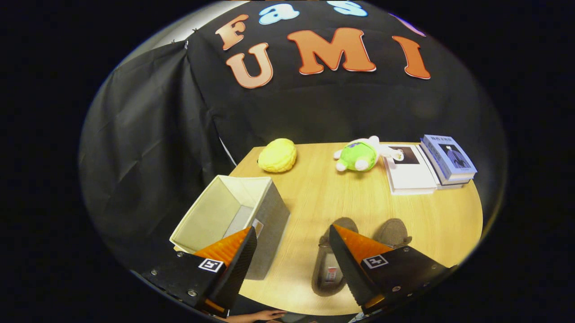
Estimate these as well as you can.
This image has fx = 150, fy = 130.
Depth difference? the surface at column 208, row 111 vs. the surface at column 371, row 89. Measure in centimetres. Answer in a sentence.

The distance from the camera to the surface at column 208, row 111 exceeds that to the surface at column 371, row 89 by 37.3 centimeters.

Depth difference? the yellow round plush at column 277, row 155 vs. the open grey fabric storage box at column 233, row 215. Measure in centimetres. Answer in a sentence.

The distance from the camera to the yellow round plush at column 277, row 155 exceeds that to the open grey fabric storage box at column 233, row 215 by 9.9 centimeters.

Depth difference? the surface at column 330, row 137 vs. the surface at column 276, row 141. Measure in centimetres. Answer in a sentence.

The distance from the camera to the surface at column 330, row 137 exceeds that to the surface at column 276, row 141 by 15.7 centimeters.

